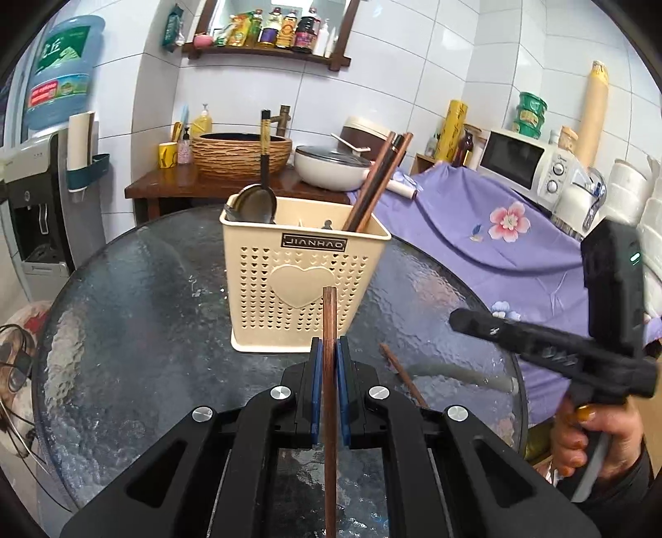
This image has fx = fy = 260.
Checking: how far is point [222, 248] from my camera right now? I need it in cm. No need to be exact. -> 43 centimeters
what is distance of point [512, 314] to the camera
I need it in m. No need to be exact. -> 0.59 meters
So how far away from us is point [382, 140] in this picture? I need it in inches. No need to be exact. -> 36 inches
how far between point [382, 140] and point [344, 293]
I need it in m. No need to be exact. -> 0.92 meters
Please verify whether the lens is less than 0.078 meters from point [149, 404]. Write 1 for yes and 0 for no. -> 0
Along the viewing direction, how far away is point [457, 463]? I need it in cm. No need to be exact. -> 5 centimeters
